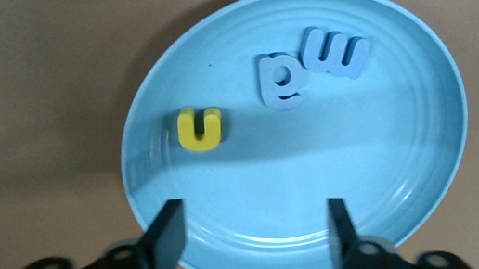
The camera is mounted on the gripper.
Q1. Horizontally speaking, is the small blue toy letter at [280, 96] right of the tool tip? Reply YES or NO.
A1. YES

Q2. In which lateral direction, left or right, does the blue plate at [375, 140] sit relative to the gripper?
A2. It's right for the blue plate at [375, 140].

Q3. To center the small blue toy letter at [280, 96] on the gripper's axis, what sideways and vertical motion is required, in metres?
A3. Move the gripper 0.012 m to the right and 0.047 m up.

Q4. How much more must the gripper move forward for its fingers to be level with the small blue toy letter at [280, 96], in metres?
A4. About 0.042 m along the axis.

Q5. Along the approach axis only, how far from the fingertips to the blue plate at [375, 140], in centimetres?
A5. About 6.6 cm.

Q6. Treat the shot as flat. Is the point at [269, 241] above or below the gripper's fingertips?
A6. In the shot, the point at [269, 241] is below the gripper's fingertips.

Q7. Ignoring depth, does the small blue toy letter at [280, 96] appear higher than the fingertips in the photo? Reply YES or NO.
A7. YES.

